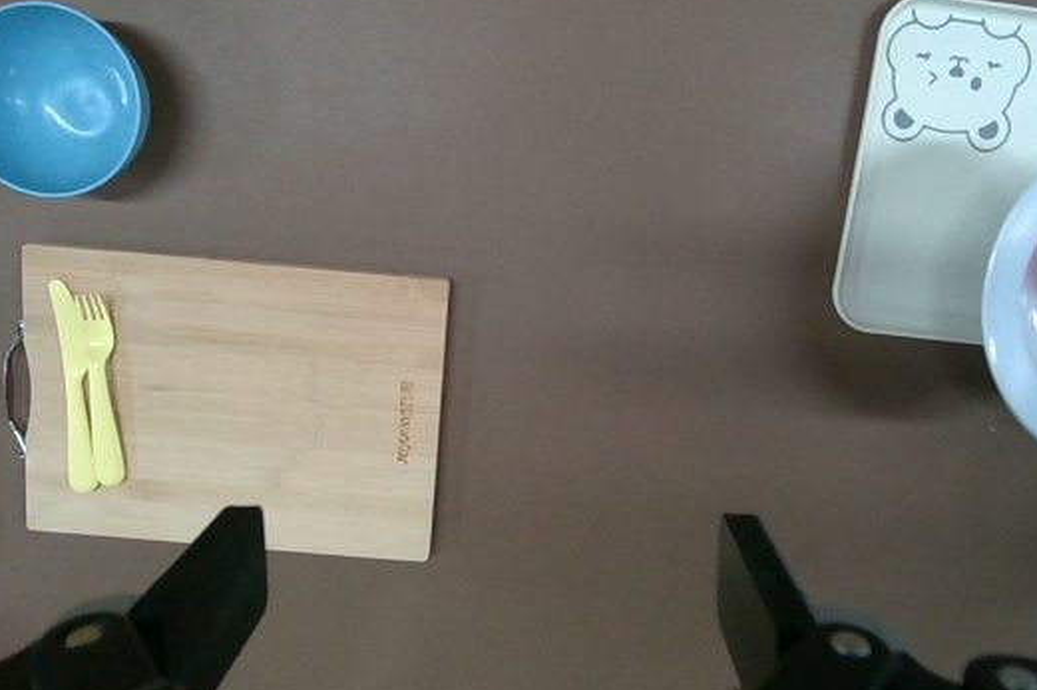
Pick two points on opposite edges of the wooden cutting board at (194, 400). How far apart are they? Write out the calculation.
Physical size ≈ 32.3 cm
Edges: (33, 387), (438, 420)
Apparent size = √((438 − 33)² + (420 − 387)²) = 406 px
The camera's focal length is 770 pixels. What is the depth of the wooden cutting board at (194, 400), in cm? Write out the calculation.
Distance = focal length × physical size / apparent size = 770 × 32.3 / 406 = 61.3 cm
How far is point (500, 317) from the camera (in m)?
0.621
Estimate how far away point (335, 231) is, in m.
0.607
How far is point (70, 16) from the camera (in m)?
0.532
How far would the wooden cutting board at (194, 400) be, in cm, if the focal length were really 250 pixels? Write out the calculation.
Distance = focal length × physical size / apparent size = 250 × 32.3 / 406 = 19.9 cm
